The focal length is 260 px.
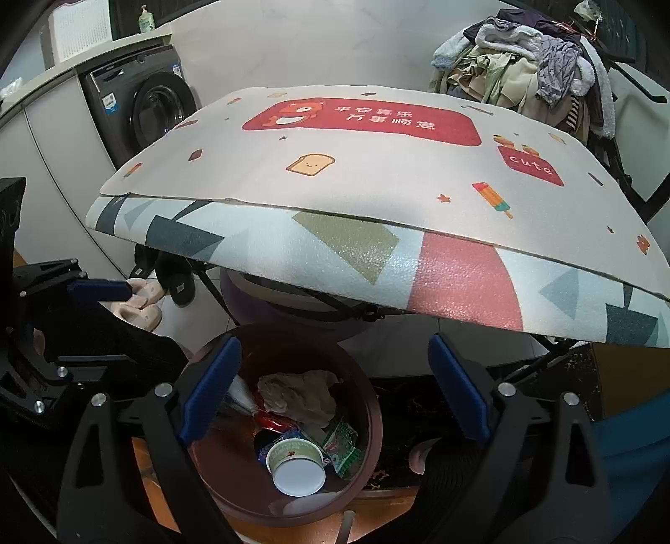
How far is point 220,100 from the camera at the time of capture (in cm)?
54.6

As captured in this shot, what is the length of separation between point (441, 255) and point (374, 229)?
0.05 metres

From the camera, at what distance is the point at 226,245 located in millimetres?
198

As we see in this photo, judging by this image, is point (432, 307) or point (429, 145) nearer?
point (432, 307)

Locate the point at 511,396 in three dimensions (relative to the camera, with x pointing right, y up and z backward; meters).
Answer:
(0.057, -0.042, -0.061)

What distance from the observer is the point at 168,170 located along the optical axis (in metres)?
0.30

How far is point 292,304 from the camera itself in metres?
0.49

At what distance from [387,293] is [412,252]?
0.04 metres

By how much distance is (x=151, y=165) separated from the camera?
13.05 inches

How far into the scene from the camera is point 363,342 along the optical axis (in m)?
0.65

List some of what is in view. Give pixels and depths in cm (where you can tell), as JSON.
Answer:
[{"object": "patterned mat", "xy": [356, 168], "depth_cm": 24.3}, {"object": "round brown trash bin", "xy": [374, 419], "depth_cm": 23.7}, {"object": "paper cup", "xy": [297, 465], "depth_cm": 26.3}, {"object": "green wrapper", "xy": [344, 446]}, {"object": "washing machine", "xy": [143, 109], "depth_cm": 72.8}]

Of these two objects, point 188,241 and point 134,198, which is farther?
point 134,198

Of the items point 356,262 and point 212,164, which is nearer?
point 356,262

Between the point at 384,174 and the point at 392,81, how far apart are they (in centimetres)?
112.5

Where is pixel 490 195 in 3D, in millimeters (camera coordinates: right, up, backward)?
(147, 69, -205)

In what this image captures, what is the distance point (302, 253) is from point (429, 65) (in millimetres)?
1267

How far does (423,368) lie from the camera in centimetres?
59.1

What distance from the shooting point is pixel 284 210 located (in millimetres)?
211
